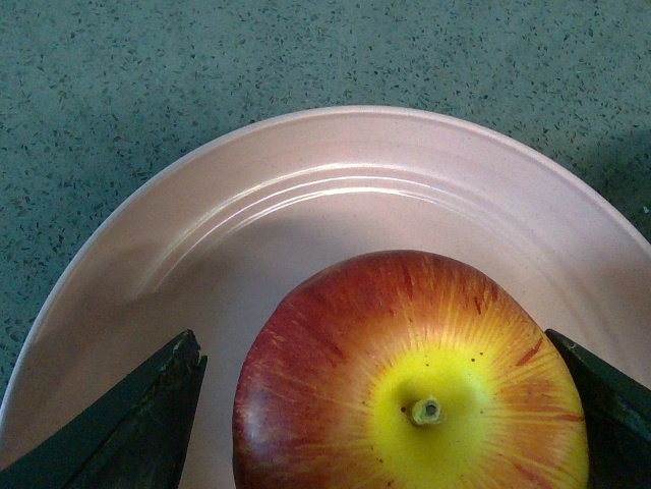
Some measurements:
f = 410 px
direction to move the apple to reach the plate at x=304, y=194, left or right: left
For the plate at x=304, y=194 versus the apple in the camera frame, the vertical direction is up.
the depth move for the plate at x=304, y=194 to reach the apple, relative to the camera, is closer
